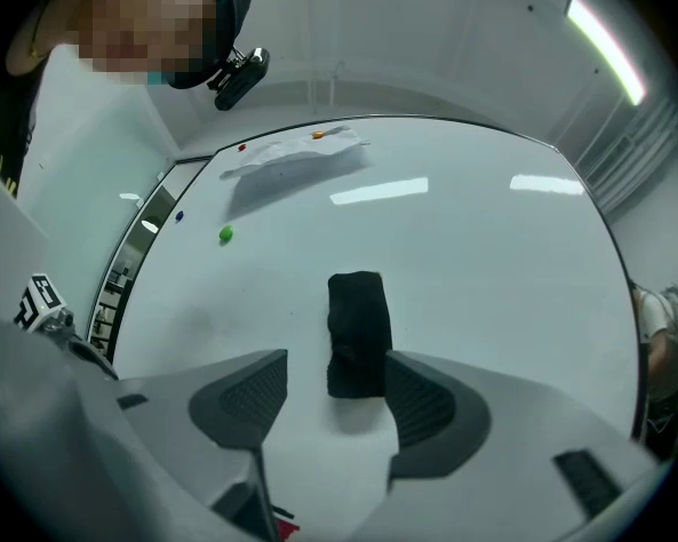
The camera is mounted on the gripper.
- nearer to lens (the eraser / the spot at pixel [303, 237]): the eraser
- nearer the camera, the spot at pixel [263, 198] or the spot at pixel [304, 324]: the spot at pixel [304, 324]
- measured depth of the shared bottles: not in frame
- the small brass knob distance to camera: not visible
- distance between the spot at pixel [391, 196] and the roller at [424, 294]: not found
- closest between the spot at pixel [428, 319] and the spot at pixel [238, 317]: the spot at pixel [428, 319]
